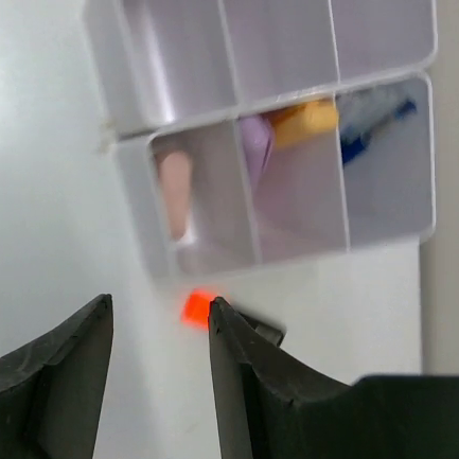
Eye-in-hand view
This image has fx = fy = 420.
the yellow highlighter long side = 34 millimeters
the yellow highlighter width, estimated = 19 millimeters
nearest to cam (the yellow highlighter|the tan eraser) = The yellow highlighter
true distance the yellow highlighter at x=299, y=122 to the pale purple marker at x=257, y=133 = 23 millimeters
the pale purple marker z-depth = 227 millimeters
